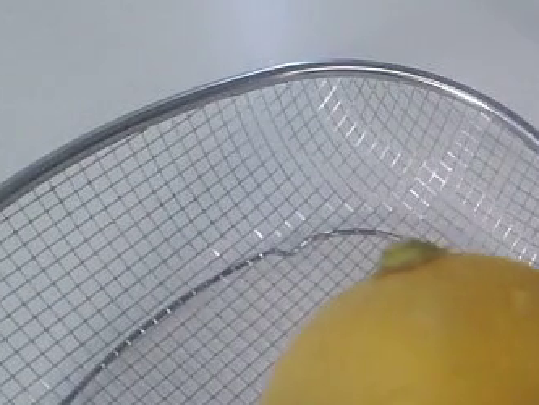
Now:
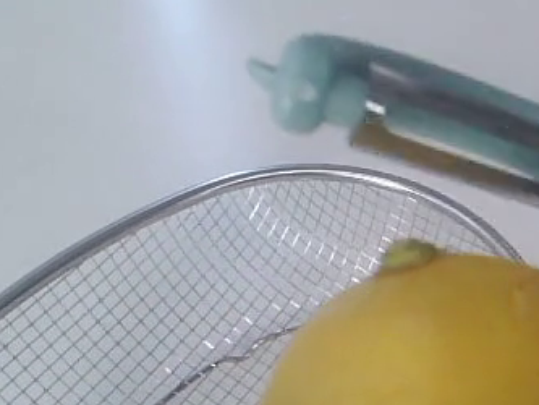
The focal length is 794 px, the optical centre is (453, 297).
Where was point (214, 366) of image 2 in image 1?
[262, 257]
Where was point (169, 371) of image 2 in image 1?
[217, 254]
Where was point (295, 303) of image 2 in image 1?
[349, 206]
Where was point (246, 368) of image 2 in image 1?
[294, 263]
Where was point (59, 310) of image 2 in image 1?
[118, 173]
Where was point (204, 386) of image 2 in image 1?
[250, 275]
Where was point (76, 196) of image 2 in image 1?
[143, 62]
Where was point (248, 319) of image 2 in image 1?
[301, 215]
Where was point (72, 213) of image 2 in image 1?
[136, 78]
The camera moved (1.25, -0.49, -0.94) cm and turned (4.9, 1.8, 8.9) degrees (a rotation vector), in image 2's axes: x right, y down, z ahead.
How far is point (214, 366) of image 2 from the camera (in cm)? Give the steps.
Same point in image 1: (262, 257)
Lens distortion: small
Without the rotation = (262, 257) rotated by (-4.9, -1.8, -8.9) degrees = (237, 357)
Disparity in x = 237 - 214 = 23 px
Pixels from centre = 237 - 453 = -216 px
Depth = (focal length · move right - pixels from centre · move ahead) / disparity = (794 · 1.25 - (-216) · (-0.94)) / 23 = (992.5 - 203.04) / 23 = 789.46 / 23 = 34.3 cm
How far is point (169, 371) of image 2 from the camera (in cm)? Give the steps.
Same point in image 1: (217, 254)
Lens distortion: small
Without the rotation = (217, 254) rotated by (-4.9, -1.8, -8.9) degrees = (191, 361)
Disparity in x = 191 - 169 = 22 px
Pixels from centre = 191 - 453 = -262 px
Depth = (focal length · move right - pixels from centre · move ahead) / disparity = (794 · 1.25 - (-262) · (-0.94)) / 22 = (992.5 - 246.28) / 22 = 746.22 / 22 = 33.9 cm
